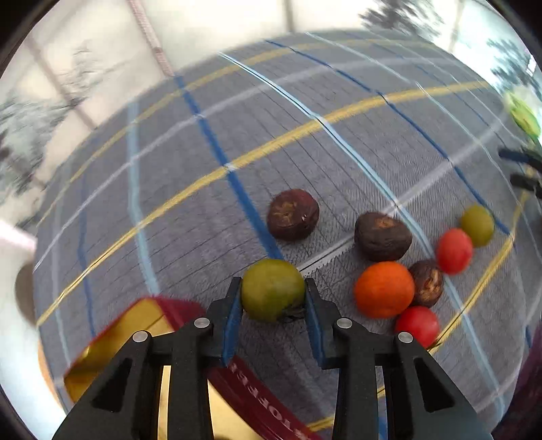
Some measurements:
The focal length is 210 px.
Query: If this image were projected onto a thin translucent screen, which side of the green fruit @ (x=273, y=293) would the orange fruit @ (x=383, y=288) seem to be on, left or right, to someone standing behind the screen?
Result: Left.
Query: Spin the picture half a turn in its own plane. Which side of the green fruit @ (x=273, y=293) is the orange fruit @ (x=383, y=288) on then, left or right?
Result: Left.
